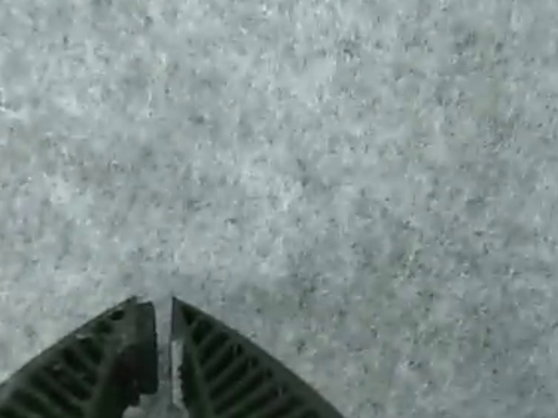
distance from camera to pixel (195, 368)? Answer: about 10.8 centimetres
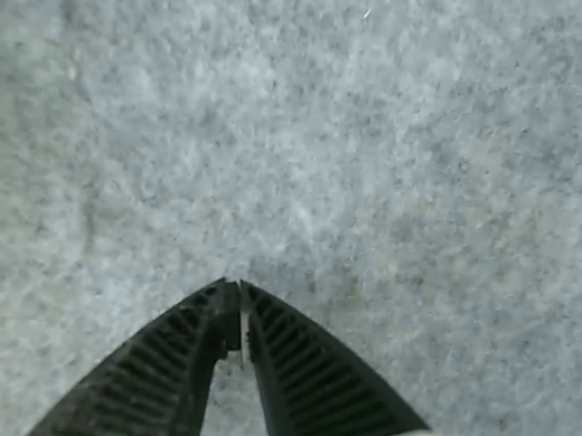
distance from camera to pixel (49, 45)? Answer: about 11.7 centimetres
